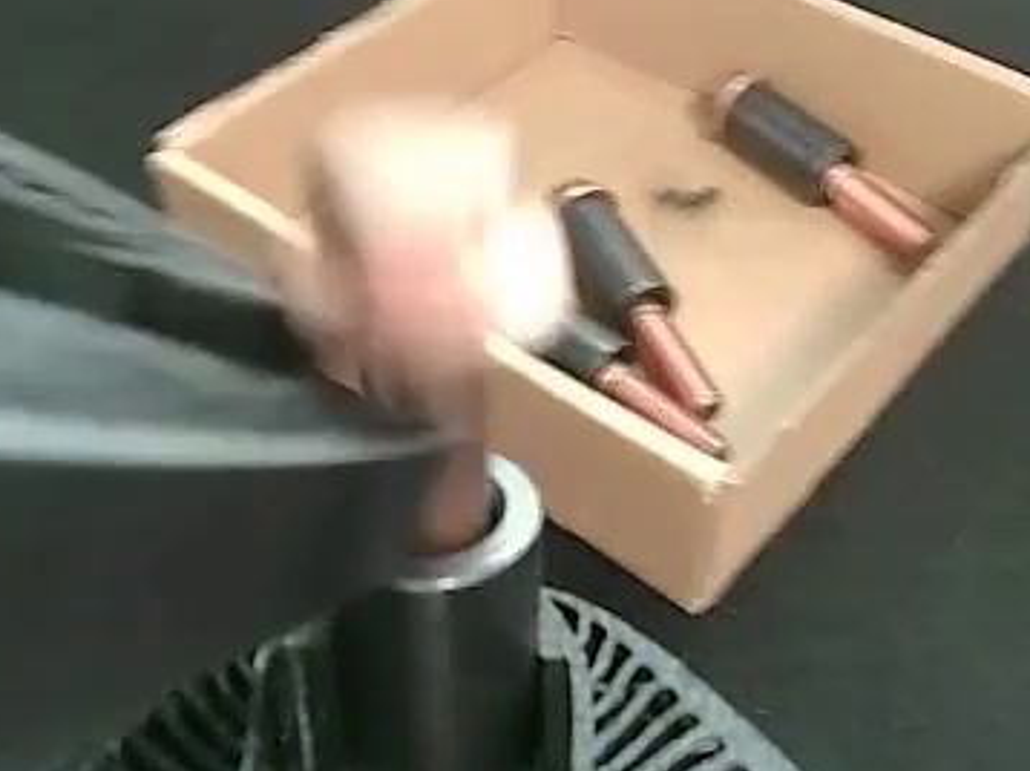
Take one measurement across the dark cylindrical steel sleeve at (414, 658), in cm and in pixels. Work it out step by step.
Physical size ≈ 1.8 cm
Edge pixels: (335, 658), (536, 658)
Size in the image = 536 - 335 = 201 px
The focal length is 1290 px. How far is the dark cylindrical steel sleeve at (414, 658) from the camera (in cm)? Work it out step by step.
Distance = focal length · physical size / size in the image = 1290 · 1.8 / 201 = 11.6 cm
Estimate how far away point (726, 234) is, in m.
0.338
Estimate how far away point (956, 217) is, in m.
0.339
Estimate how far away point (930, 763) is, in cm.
23.8
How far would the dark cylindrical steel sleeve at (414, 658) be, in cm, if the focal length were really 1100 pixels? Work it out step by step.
Distance = focal length · physical size / size in the image = 1100 · 1.8 / 201 = 9.9 cm
